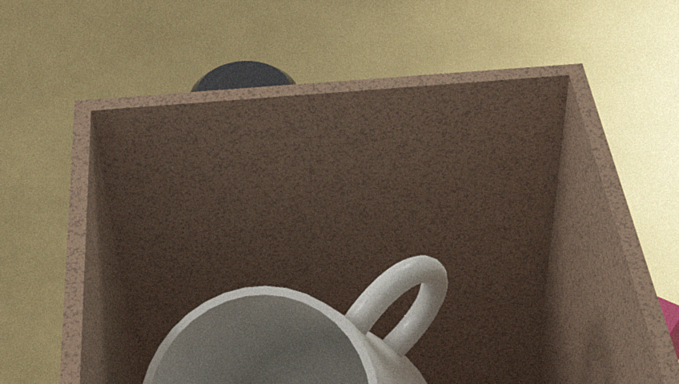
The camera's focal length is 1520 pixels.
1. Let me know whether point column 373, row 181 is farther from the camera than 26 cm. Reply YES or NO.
YES
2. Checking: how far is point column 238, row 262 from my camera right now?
65.4 cm
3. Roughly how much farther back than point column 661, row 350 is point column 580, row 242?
10.5 cm
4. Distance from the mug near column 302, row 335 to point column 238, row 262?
6.2 cm
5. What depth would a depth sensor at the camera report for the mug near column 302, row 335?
60.6 cm
